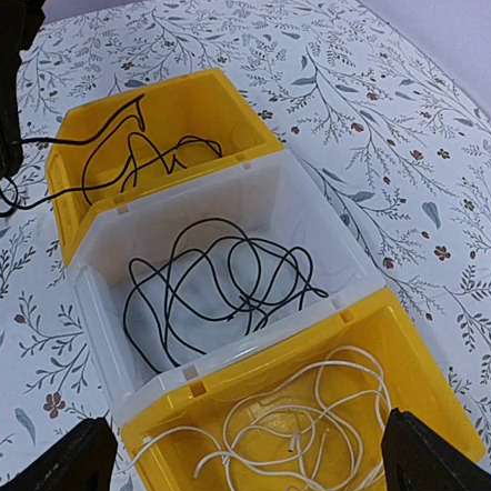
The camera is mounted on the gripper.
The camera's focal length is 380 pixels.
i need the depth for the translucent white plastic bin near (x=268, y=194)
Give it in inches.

About 11.0 inches.

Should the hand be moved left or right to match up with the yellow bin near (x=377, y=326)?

Right.

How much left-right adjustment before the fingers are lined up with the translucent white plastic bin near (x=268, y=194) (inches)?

Right 0.8 inches.

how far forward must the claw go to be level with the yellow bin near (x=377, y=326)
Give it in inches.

About 4.3 inches.

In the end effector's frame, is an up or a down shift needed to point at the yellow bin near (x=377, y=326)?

Down.

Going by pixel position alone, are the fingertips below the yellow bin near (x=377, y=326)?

Yes.

